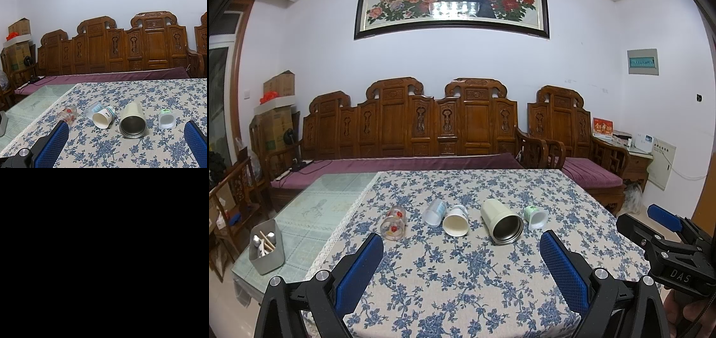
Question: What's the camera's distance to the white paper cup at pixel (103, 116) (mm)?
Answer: The scene depth at the white paper cup at pixel (103, 116) is 519 millimeters.

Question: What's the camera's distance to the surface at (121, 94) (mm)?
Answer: The scene depth at the surface at (121, 94) is 795 millimeters.

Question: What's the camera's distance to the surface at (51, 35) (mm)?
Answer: The scene depth at the surface at (51, 35) is 1966 millimeters.

